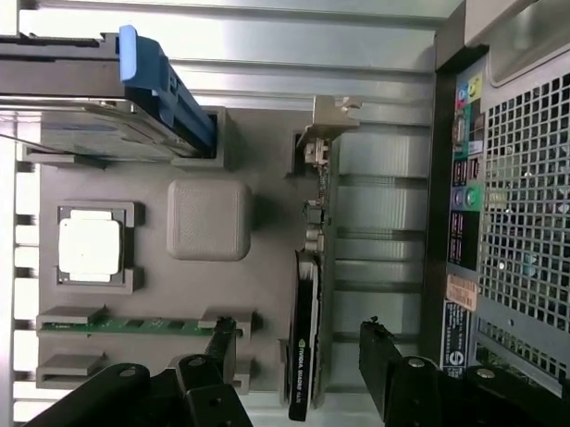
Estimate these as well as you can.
Question: depth of the spot at pixel (317, 330)
Answer: 19.6 centimeters.

Question: Quick one: depth of the spot at pixel (481, 6)?
Answer: 20.3 centimeters.

Question: Tell me how far it is between the spot at pixel (548, 115) and the spot at pixel (317, 330).
Answer: 15.3 centimeters.

Question: Work out which of the spot at pixel (93, 402) and the spot at pixel (538, 35) is closer to the camera.
Answer: The spot at pixel (93, 402).

Question: Not the pixel distance, the real one: how far is the spot at pixel (93, 402) from the spot at pixel (538, 35)?
Answer: 23.7 centimeters.

